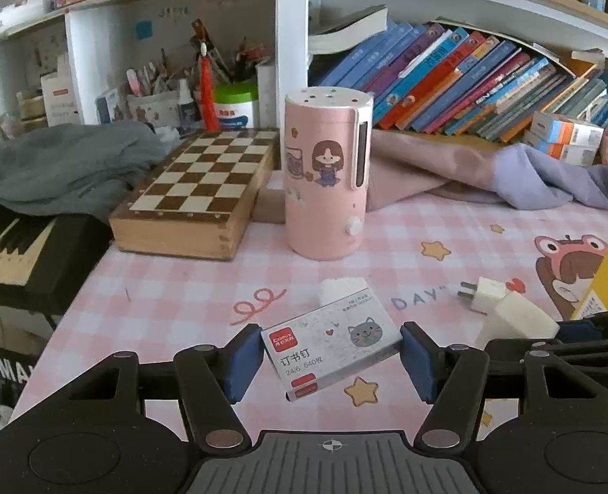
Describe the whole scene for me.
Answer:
A gripper with two blue-tipped jaws is holding a small box over a desk with a pink checked cover. Behind it stand a pink cylinder with a cartoon girl on it and a wooden chequered board. Shelves at the back hold a row of colourful books and various small items, and piano-style keys show at the left.
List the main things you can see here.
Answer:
A gripper, a small box with a cat face, a pink cylinder, a wooden chequered board, a row of books, some cloth and part of a keyboard.
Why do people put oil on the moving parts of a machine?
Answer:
Oil reduces friction between the parts, so they move smoothly and wear out more slowly.
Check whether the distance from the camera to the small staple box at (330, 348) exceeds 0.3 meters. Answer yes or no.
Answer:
No.
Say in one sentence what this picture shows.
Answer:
A black gripper holds a small, light-coloured box with a cat face on it above a desk covered in pink checked cloth.
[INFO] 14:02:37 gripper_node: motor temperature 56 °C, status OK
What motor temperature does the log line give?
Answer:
The log line gives a motor temperature of 56 °C.
